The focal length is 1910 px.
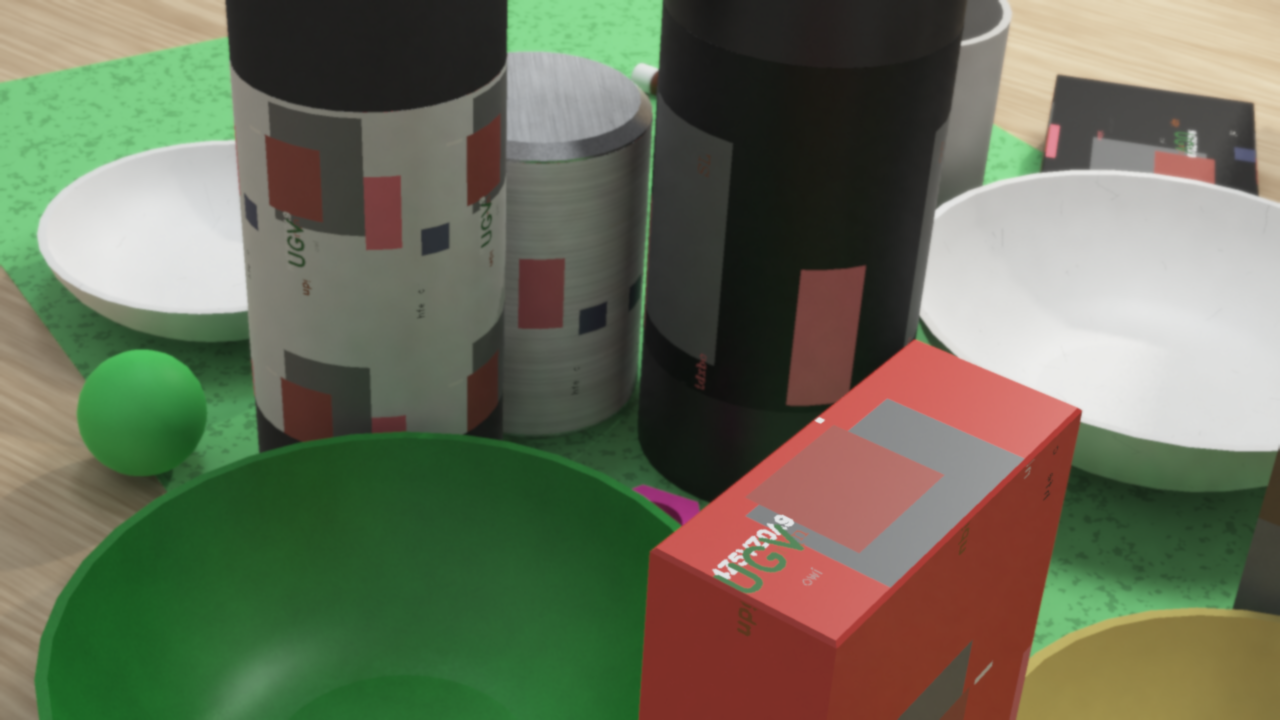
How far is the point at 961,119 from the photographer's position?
0.692 metres

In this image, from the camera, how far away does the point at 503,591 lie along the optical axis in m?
0.541

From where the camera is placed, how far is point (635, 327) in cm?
63.4

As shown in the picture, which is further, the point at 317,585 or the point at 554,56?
the point at 554,56

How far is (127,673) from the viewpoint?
1.615ft

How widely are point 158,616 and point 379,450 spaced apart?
0.254 feet

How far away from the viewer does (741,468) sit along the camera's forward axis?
1.960 feet

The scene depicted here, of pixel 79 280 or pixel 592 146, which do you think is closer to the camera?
pixel 592 146

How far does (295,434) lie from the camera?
1.834 feet

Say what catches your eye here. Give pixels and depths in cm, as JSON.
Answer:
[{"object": "bowl", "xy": [1123, 316], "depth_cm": 70.4}]

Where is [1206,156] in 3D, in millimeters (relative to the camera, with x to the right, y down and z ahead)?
(227, -82, 764)

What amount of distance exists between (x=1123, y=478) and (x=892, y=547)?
0.290m

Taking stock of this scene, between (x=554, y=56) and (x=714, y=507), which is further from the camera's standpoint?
(x=554, y=56)

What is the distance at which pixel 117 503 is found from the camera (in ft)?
1.954

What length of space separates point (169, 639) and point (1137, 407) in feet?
1.113

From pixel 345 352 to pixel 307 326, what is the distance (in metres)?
0.013

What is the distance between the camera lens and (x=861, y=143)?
53.5 centimetres

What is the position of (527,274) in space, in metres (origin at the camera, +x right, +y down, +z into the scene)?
(-0.035, -0.027, 0.594)
